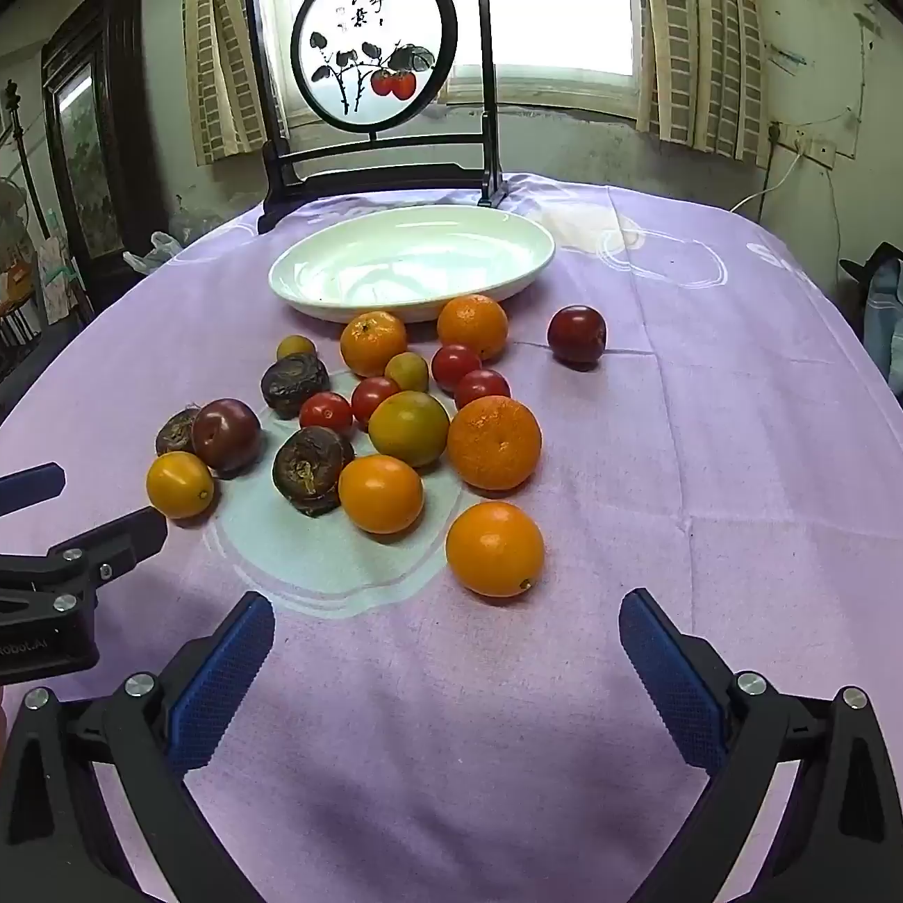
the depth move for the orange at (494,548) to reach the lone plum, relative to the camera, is farther
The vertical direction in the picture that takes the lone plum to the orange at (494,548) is down.
